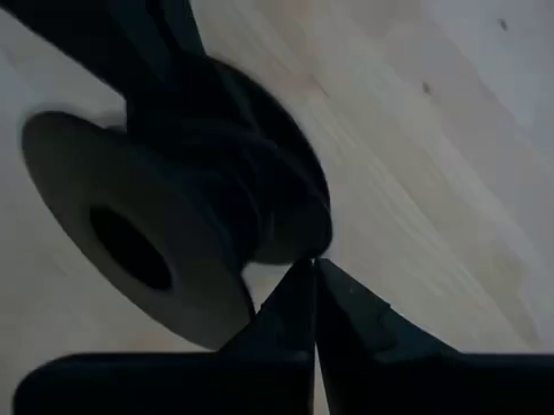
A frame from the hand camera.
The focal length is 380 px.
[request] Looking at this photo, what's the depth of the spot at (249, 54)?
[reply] 211 millimeters
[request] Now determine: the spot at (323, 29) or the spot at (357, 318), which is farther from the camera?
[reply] the spot at (323, 29)
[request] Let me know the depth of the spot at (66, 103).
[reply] 196 millimeters
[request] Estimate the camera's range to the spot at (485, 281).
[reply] 214 millimeters
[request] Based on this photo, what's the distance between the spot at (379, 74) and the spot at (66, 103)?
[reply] 174 millimeters
